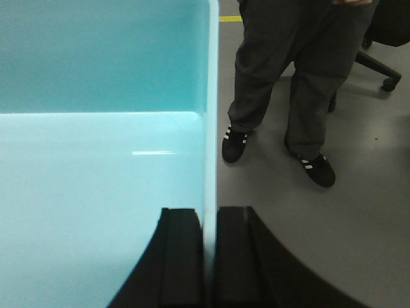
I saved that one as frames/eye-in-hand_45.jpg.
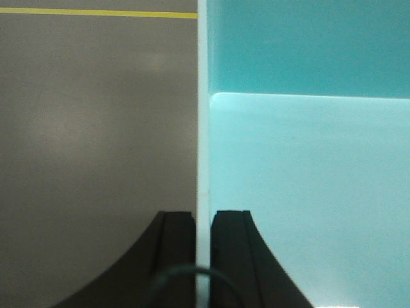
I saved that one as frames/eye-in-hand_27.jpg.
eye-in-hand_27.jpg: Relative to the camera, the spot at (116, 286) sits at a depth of seven centimetres.
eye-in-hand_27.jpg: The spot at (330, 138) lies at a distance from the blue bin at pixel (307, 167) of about seven centimetres.
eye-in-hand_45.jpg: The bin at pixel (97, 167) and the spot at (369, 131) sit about one hundred fifty-four centimetres from each other.
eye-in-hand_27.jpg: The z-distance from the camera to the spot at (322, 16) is twenty centimetres.
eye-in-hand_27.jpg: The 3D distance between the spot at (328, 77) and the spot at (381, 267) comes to nineteen centimetres.
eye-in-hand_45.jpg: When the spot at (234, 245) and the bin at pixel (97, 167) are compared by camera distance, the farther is the bin at pixel (97, 167).
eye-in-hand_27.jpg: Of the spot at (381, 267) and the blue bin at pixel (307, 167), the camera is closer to the spot at (381, 267).
